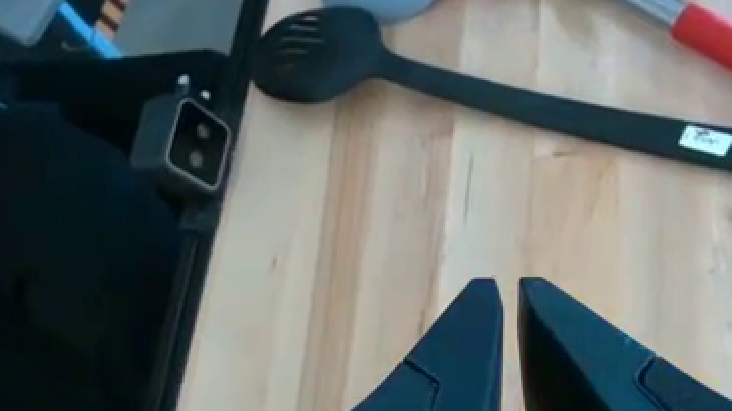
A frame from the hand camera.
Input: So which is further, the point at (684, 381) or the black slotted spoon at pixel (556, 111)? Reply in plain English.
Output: The black slotted spoon at pixel (556, 111) is deeper.
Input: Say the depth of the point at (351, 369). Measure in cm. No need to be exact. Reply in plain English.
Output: Maybe 33 cm.
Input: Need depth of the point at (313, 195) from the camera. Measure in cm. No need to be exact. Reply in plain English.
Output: The depth is 38 cm.
